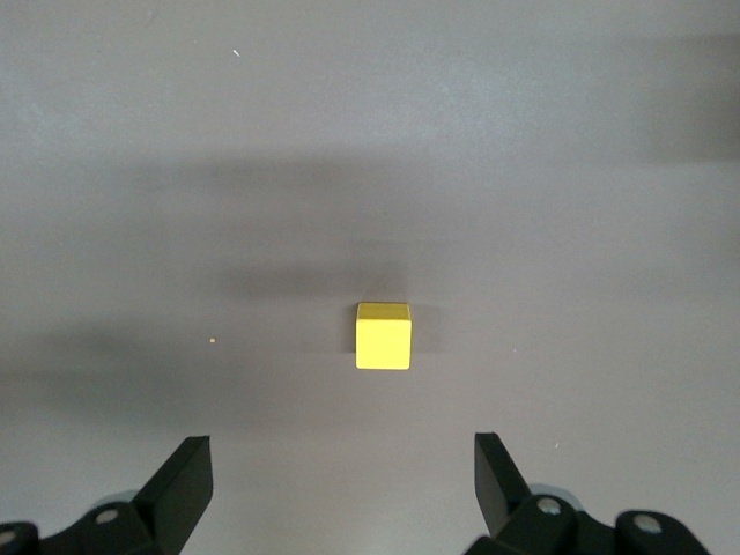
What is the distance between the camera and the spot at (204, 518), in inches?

Roughly 21.1in.

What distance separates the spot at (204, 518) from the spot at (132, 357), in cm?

Roughly 22.1cm.

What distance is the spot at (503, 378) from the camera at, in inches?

Roughly 18.5in.

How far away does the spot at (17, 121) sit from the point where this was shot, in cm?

Roughly 40.5cm.

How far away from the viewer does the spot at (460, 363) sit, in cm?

Roughly 46.5cm.

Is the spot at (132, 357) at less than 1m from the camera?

Yes.

